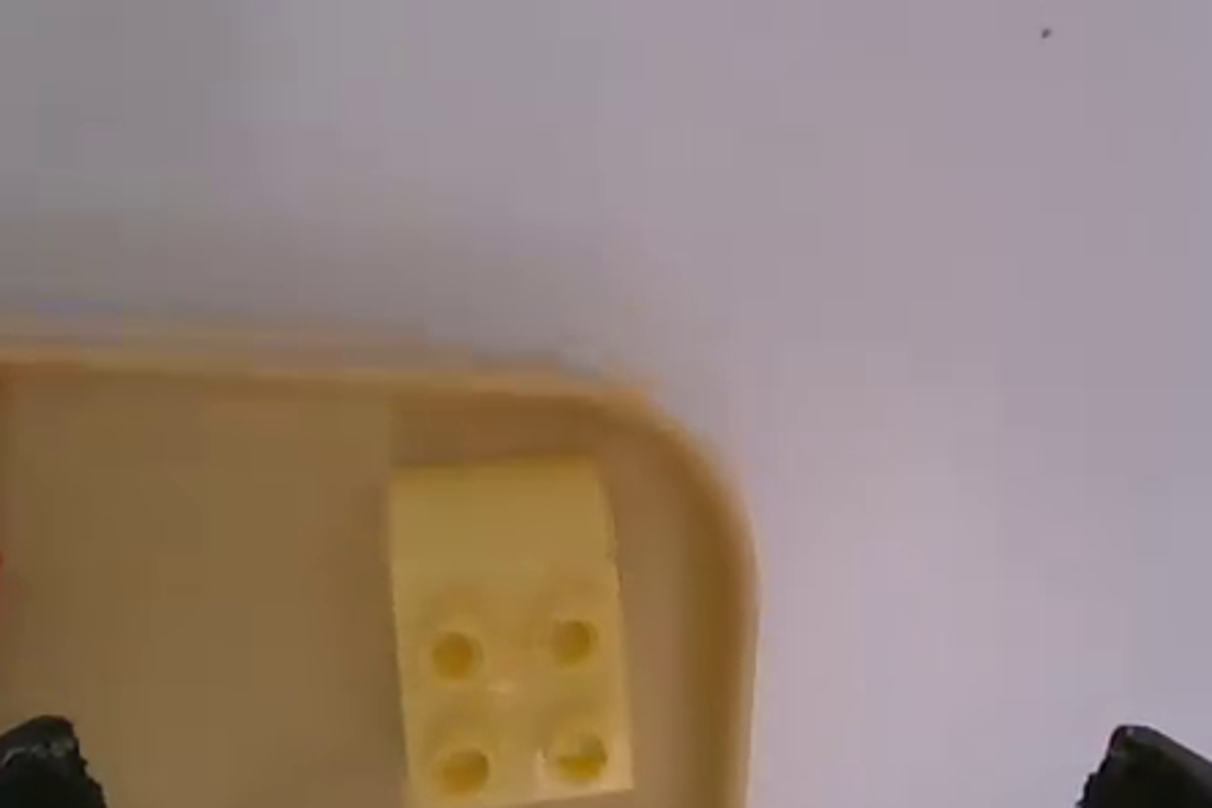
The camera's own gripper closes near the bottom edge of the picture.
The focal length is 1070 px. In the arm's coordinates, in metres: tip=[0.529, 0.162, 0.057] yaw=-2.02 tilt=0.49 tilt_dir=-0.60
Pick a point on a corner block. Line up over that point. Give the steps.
Corner block: pixel (511, 648)
Spot straight below the gripper: (554, 650)
Error right in the picture ≈ -0.006 m
Error up in the picture ≈ 0.001 m
Picture right, in the arm's axes = (cos(yaw), sin(yaw)) = (cos(-2.02), sin(-2.02)) = (-0.434, -0.901)
Picture up, in the arm's axes = (-sin(yaw), cos(yaw)) = (0.901, -0.434)
Move = error right × picture right + error up × picture up = -0.006 × (-0.434, -0.901) + 0.001 × (0.901, -0.434) = (0.004, 0.005) m
New position = tip + move = (0.529, 0.162) + (0.004, 0.005) = (0.533, 0.167) m
Length of the move = √(0.004² + 0.005²) = 0.006 m
Lined up to begin with (within 0.02 m)? 0.006 < 0.02, so yes
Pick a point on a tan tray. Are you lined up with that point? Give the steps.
Tan tray: pixel (716, 607)
Spot straight below the gripper: (554, 650)
Error right in the picture ≈ 0.027 m
Error up in the picture ≈ 0.003 m
Picture right, in the arm's axes = (cos(yaw), sin(yaw)) = (cos(-2.02), sin(-2.02)) = (-0.434, -0.901)
Picture up, in the arm's axes = (-sin(yaw), cos(yaw)) = (0.901, -0.434)
Move = error right × picture right + error up × picture up = 0.027 × (-0.434, -0.901) + 0.003 × (0.901, -0.434) = (-0.009, -0.026) m
New position = tip + move = (0.529, 0.162) + (-0.009, -0.026) = (0.520, 0.136) m
Length of the move = √((-0.009)² + (-0.026)²) = 0.028 m
Lined up (within 0.02 m)? 0.028 ≥ 0.02, so no
